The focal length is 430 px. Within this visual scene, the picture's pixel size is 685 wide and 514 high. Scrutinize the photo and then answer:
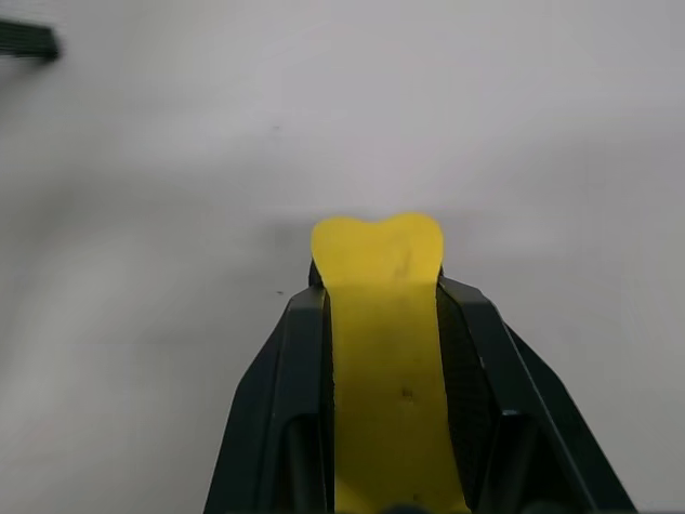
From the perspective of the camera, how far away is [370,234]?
10.2 centimetres

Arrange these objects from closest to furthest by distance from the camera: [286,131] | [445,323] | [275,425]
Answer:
[275,425], [445,323], [286,131]

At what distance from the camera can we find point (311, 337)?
7.1cm

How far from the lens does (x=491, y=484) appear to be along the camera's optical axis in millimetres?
65

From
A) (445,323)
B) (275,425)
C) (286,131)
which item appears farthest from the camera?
(286,131)

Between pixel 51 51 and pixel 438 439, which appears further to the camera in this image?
pixel 51 51

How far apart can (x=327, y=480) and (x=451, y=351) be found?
31 millimetres

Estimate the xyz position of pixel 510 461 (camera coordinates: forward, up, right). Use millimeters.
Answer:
(63, -30, 25)

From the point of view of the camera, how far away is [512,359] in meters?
0.066

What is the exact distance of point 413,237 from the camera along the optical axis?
10.1 centimetres

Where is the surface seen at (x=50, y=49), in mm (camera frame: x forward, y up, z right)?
(163, 81, -114)

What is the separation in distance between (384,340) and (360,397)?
0.041 ft

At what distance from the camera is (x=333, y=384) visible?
0.083 m

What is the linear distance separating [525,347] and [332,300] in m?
0.039

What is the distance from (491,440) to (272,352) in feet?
0.119

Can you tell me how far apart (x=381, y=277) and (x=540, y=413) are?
43mm

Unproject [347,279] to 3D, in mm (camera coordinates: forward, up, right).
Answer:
(95, -5, 1)

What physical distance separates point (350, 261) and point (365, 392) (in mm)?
29

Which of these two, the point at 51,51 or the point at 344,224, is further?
the point at 51,51

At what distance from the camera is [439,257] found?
98 mm

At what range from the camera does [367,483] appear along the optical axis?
0.246 ft

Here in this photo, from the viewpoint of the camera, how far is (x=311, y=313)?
0.077 meters

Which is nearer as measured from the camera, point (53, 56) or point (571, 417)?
point (571, 417)
